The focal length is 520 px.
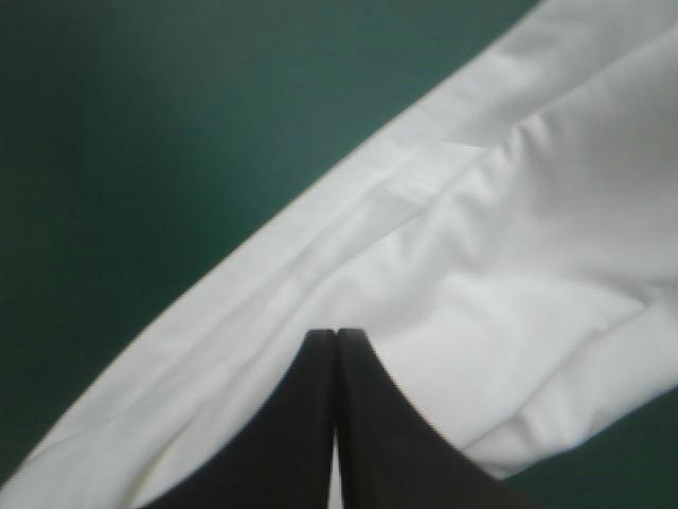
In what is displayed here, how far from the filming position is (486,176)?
7.82 inches

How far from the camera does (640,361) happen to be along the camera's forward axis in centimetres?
20.0

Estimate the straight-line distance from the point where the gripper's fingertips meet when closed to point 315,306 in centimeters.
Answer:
7.2

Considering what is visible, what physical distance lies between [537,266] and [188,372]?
0.14 m

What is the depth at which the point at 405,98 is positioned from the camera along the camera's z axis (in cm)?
20.1

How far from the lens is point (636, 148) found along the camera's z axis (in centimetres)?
20.2

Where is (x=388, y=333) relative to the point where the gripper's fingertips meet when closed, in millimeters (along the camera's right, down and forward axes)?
(18, 8, 75)

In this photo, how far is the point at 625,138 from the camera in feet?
0.66

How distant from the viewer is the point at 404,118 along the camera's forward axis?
196mm

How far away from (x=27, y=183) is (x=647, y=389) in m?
0.25

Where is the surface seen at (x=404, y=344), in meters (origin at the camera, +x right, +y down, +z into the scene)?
(0.026, 0.043, 0.195)

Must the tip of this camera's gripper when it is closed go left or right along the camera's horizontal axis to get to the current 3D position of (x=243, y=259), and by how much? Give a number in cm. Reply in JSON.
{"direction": "left", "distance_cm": 3.6}

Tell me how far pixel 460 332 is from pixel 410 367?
0.075 feet

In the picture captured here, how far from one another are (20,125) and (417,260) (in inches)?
6.21

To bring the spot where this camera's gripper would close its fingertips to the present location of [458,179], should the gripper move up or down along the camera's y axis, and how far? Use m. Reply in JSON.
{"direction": "up", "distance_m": 0.050}

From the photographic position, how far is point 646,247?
0.662ft

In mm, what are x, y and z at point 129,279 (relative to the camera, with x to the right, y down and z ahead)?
(-77, 19, 199)

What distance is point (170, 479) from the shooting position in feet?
0.60

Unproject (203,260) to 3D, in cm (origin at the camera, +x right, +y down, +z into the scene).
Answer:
(-5.0, 1.2, 19.9)

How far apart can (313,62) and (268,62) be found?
17mm

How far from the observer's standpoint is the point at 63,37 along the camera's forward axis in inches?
7.81

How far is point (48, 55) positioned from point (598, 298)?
0.743ft
